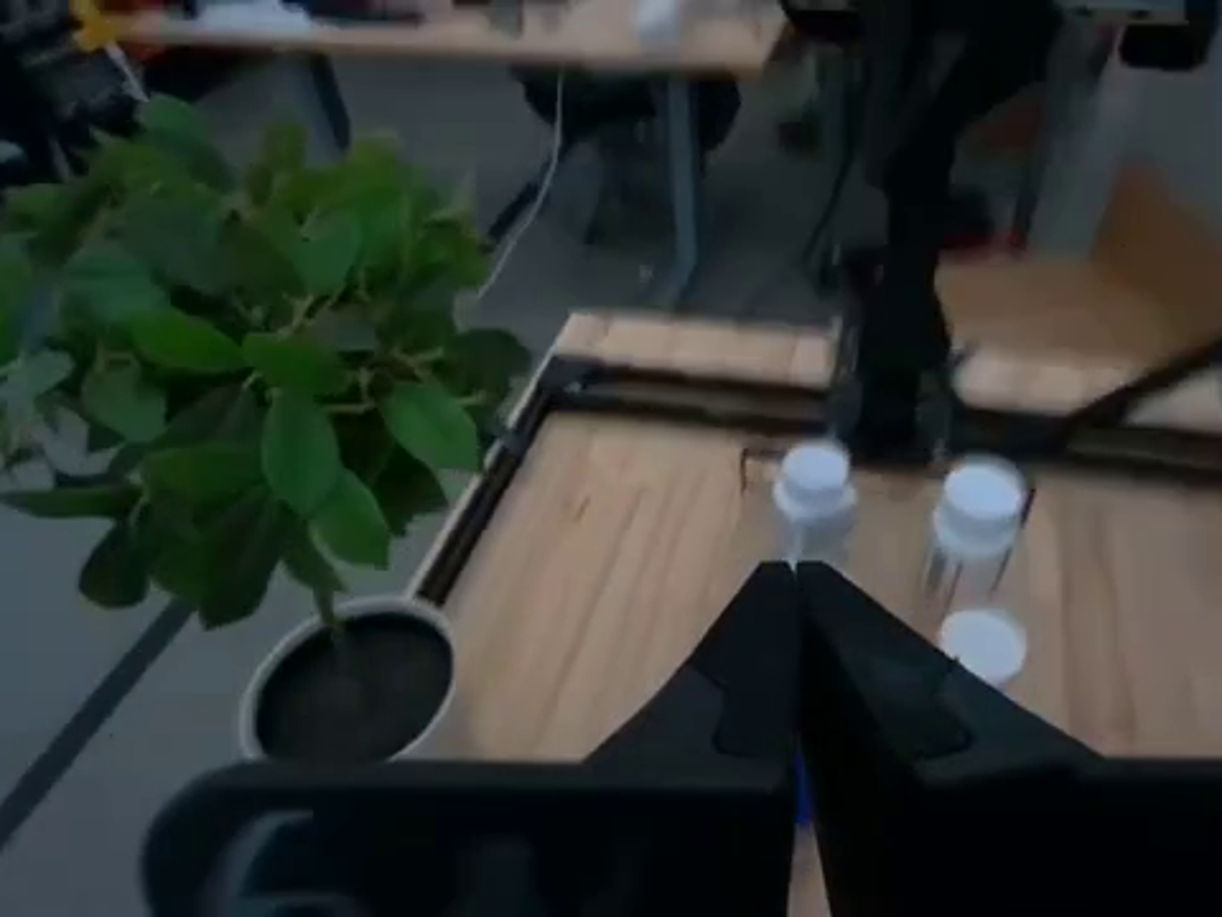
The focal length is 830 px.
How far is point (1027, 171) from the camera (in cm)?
253.4
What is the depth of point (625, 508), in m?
0.801
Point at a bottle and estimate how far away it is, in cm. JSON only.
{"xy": [813, 495], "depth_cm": 50.0}
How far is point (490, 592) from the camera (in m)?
0.731
